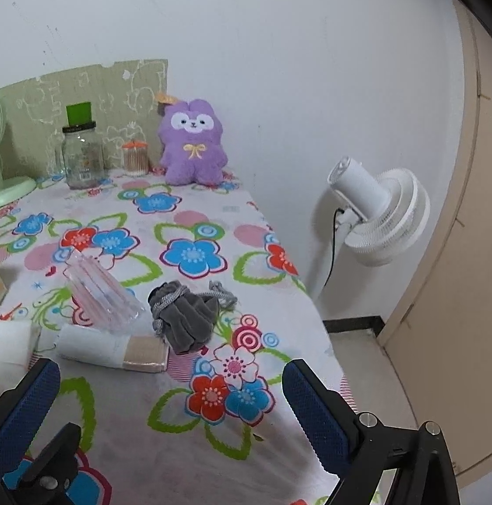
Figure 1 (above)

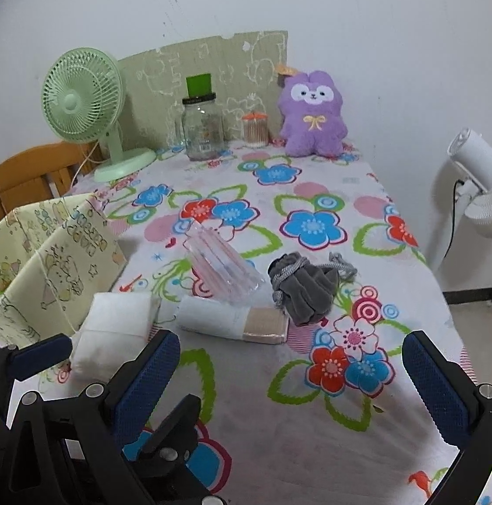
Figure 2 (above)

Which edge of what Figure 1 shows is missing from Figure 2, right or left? Right.
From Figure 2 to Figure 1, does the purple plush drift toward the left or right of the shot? Left.
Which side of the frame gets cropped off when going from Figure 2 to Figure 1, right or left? Left.
